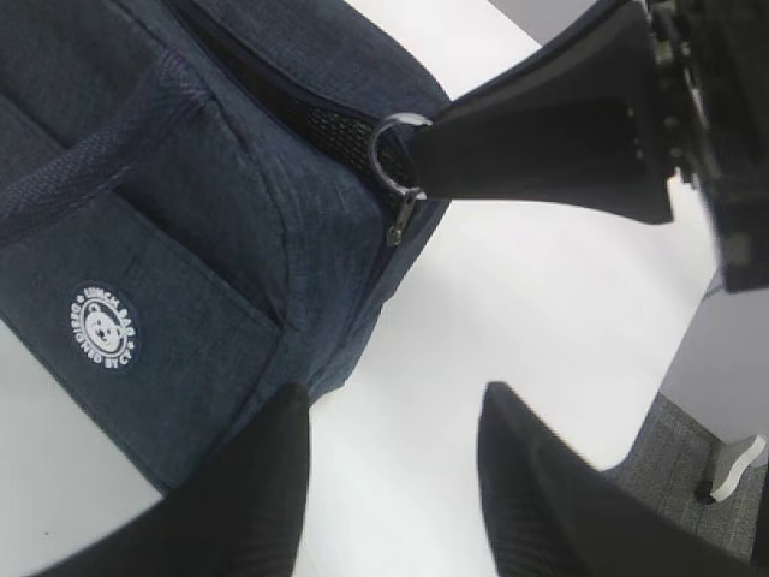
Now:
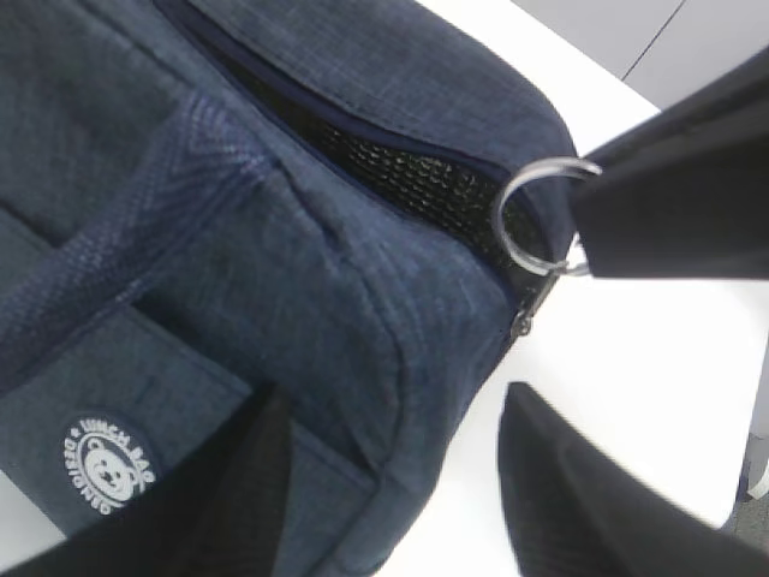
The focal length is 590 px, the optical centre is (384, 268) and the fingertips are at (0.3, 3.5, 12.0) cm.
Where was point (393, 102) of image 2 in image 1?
[325, 77]
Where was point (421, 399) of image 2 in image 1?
[298, 255]
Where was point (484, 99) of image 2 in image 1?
[389, 79]
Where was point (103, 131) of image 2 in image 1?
[112, 74]
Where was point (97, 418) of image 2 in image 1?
[97, 287]
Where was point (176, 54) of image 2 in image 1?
[160, 28]
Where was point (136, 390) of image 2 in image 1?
[125, 265]
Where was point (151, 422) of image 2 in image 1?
[135, 290]
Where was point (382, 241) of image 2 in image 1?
[279, 153]
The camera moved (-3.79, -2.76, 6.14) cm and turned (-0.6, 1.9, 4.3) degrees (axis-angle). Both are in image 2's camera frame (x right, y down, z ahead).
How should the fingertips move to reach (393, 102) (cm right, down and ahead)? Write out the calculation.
Same point in image 1: (325, 77)
Lens distortion: small
Corrected for the turn = (325, 77) rotated by (0.6, -1.9, -4.3) degrees = (290, 75)
Parallax in x = 290 − 393 = -103 px
Pixels from centre = 290 − 384 = -94 px
Depth = (focal length × move right − pixels from centre × move ahead) ÷ parallax = (590 × (-3.79) − (-94) × 6.14) ÷ (-103) = (-2236.1 − (-577.16)) ÷ (-103) = -1658.94 ÷ (-103) = 16.1 cm
Right of the camera = (x − centre x) × depth ÷ focal length = (393 − 384) × 16.1 ÷ 590 = 0.2 cm
Down from the camera = (y − centre y) × depth ÷ focal length = (102 − 268) × 16.1 ÷ 590 = -4.5 cm
From the fingertips = (right, down, depth) − fingertips = (0.2, -4.5, 16.1) − (0.3, 3.5, 12.0) = (-0.1, -8.0, 4.1) cm
Would closing now pinch that exact spot? no
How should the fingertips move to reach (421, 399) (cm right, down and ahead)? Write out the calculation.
Same point in image 1: (298, 255)
Lens distortion: small
Corrected for the turn = (298, 255) rotated by (0.6, -1.9, -4.3) degrees = (277, 256)
Parallax in x = 277 − 421 = -144 px
Pixels from centre = 277 − 384 = -107 px
Depth = (focal length × move right − pixels from centre × move ahead) ÷ parallax = (590 × (-3.79) − (-107) × 6.14) ÷ (-144) = (-2236.1 − (-656.98)) ÷ (-144) = -1579.12 ÷ (-144) = 11.0 cm
Right of the camera = (x − centre x) × depth ÷ focal length = (421 − 384) × 11.0 ÷ 590 = 0.7 cm
Down from the camera = (y − centre y) × depth ÷ focal length = (399 − 268) × 11.0 ÷ 590 = 2.4 cm
From the fingertips = (right, down, depth) − fingertips = (0.7, 2.4, 11.0) − (0.3, 3.5, 12.0) = (0.4, -1.1, -1.0) cm
Would closing now pinch that exact spot? maybe
